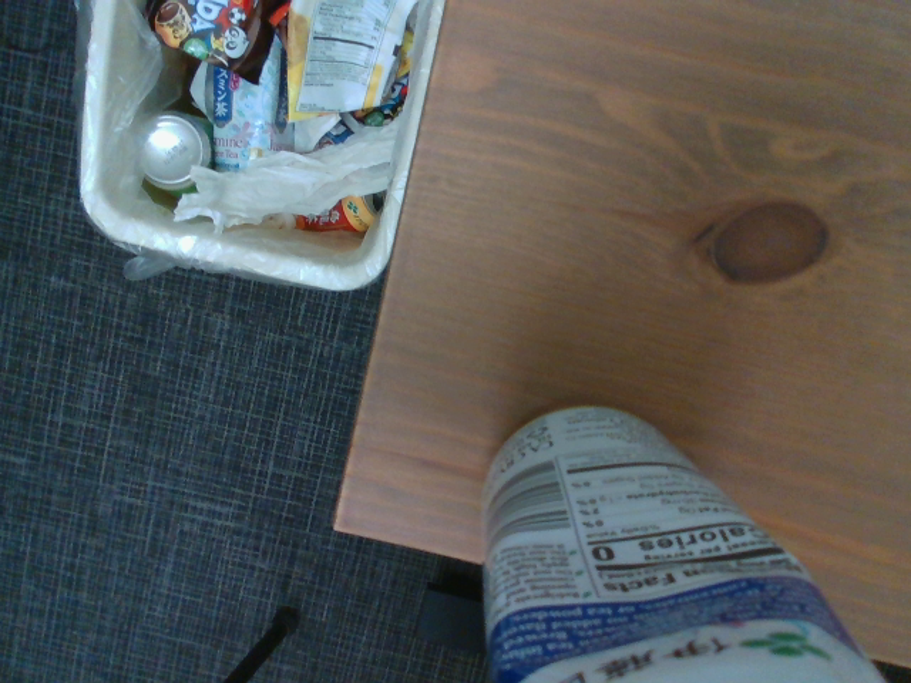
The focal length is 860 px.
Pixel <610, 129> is 0.000 meters above the table.
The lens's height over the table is 0.228 meters.
